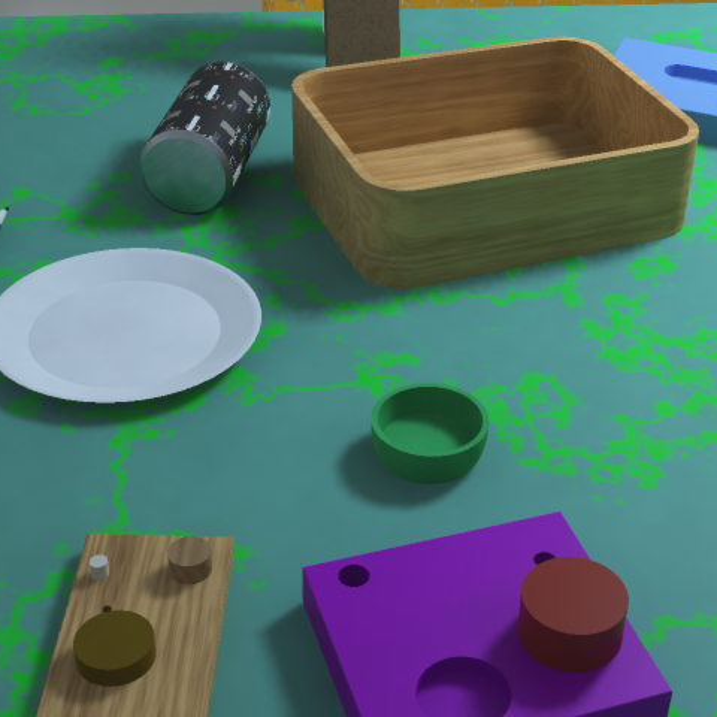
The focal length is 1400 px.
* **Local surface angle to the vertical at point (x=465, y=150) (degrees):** 90
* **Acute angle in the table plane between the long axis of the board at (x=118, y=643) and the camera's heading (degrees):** 2
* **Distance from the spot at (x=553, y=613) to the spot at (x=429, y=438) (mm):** 187
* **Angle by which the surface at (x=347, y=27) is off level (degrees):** 73
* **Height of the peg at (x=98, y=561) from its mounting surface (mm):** 9
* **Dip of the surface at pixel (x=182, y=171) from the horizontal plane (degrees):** 90
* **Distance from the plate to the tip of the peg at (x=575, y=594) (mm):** 25
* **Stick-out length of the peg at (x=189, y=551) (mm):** 12
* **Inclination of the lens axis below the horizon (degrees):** 36
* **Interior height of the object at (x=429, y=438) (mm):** 17
